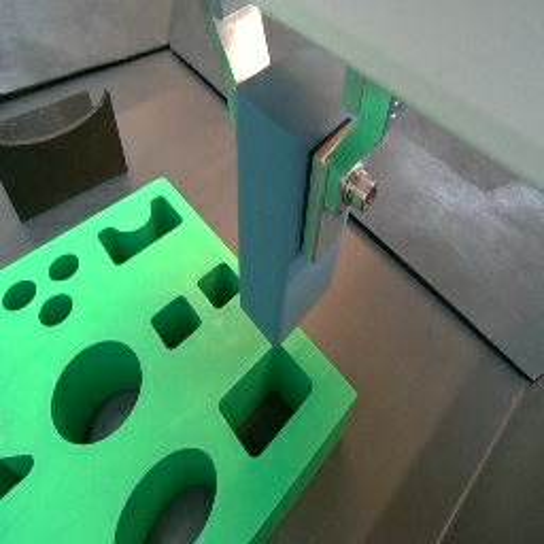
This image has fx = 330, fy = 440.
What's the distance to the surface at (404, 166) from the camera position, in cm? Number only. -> 33.9
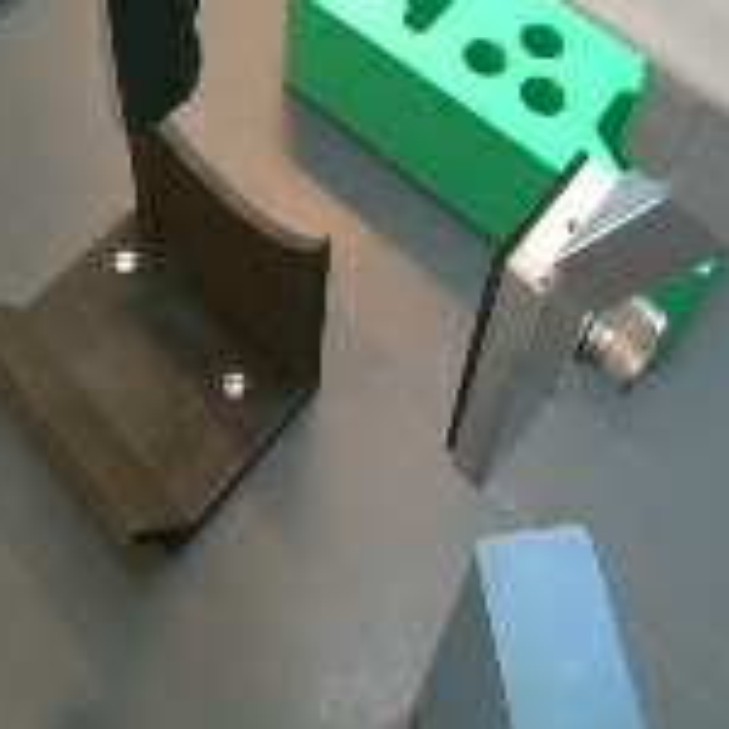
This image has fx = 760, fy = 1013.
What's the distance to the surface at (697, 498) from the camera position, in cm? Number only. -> 34.3
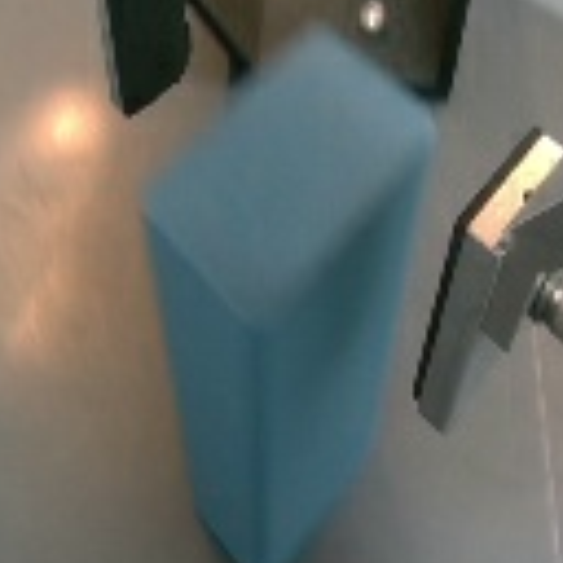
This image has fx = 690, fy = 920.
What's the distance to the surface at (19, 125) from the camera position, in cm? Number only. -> 27.4
